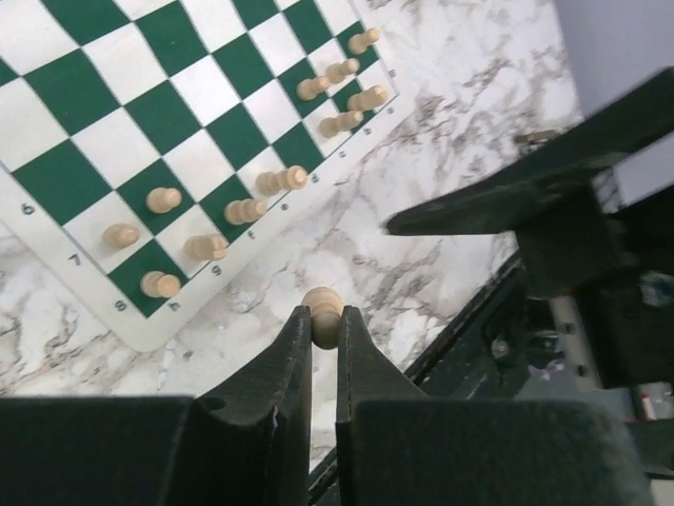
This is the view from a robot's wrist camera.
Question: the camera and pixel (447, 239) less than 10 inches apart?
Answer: Nope

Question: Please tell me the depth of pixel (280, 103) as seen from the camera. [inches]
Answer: 13.9 inches

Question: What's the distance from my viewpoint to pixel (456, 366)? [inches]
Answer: 19.1 inches

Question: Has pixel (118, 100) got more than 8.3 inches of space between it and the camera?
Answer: Yep

